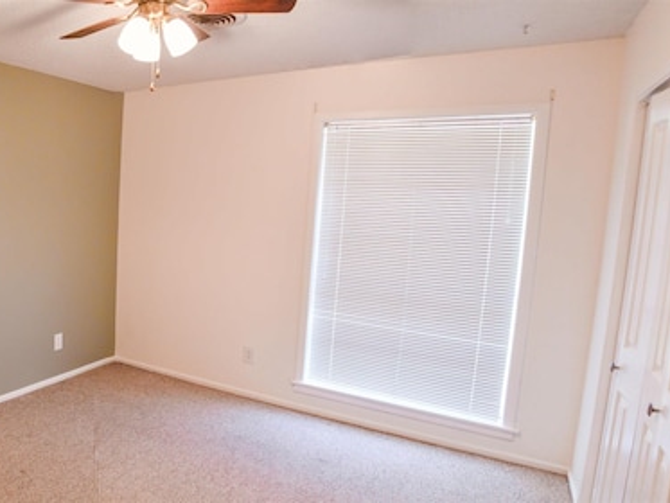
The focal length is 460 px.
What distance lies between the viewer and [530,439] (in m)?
2.80

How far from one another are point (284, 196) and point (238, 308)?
2.96ft

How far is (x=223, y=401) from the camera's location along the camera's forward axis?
10.7 ft

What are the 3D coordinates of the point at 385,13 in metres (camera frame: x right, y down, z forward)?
(0.21, -1.06, 2.11)

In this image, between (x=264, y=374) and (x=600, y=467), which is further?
(x=264, y=374)

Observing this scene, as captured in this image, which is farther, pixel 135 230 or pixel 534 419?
pixel 135 230

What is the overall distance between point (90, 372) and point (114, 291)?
2.25ft

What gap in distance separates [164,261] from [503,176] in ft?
8.15

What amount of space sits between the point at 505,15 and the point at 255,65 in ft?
4.71

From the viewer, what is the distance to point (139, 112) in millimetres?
3522

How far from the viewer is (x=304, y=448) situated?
2.74 metres

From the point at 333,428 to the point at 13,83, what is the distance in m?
3.08

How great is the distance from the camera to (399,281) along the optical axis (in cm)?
298

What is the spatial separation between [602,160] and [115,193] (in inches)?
131

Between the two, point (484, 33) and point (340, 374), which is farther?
point (340, 374)

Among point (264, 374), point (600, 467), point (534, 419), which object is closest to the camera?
point (600, 467)

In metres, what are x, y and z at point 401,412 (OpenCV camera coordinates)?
(0.39, 1.01, 3.00)

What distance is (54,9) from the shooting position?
1909 mm

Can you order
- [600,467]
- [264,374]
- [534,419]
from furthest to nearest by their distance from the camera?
[264,374] → [534,419] → [600,467]

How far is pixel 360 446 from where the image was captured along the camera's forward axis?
2.83 meters

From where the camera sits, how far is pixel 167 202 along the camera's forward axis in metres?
3.50

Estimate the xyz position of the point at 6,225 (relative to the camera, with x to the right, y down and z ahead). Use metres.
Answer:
(-2.20, -0.17, 2.78)

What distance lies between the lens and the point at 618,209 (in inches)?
89.5
